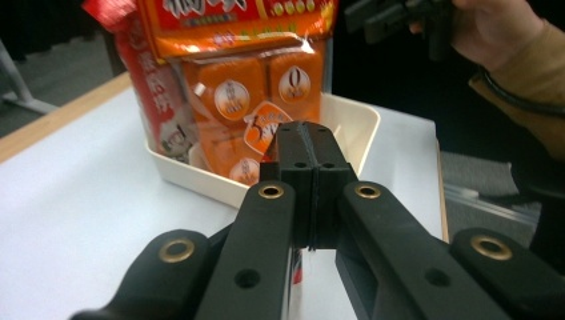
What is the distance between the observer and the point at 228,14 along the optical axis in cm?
24.4

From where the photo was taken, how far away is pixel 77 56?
6.704ft

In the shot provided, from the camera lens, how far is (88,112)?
438mm

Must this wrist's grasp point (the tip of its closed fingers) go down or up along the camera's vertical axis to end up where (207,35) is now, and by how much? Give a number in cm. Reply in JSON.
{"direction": "up", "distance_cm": 10.1}

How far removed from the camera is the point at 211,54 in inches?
9.77

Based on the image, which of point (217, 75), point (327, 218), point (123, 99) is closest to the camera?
point (327, 218)

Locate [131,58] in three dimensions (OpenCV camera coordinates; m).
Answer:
(-0.129, -0.088, 0.246)

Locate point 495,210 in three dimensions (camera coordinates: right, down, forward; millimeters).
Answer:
(949, 221, 1279)

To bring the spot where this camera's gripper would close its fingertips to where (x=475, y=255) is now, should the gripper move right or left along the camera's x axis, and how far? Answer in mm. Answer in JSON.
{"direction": "right", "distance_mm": 33}

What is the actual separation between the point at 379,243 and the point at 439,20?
1.127 ft

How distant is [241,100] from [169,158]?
10.5cm

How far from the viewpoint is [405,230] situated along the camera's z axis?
0.063 m

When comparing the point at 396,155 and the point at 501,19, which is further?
the point at 396,155

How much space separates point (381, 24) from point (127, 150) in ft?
1.115

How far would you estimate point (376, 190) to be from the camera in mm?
79

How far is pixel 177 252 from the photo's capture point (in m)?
0.059

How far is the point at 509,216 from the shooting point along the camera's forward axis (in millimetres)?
1256

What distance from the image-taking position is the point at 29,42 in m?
1.897

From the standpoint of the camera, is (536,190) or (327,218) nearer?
(327,218)

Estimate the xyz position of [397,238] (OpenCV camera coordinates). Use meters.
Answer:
(0.024, 0.016, 0.061)

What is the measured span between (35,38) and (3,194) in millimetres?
2263

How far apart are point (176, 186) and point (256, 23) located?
0.657 ft

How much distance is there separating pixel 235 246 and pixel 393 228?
3.5 cm

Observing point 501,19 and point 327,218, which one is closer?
point 327,218

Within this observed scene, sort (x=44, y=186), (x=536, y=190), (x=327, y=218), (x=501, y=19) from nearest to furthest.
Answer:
(x=327, y=218) < (x=501, y=19) < (x=44, y=186) < (x=536, y=190)

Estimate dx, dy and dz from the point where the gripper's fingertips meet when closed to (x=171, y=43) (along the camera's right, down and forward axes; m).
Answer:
(-0.095, -0.090, 0.126)

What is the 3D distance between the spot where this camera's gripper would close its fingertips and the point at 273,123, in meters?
0.199
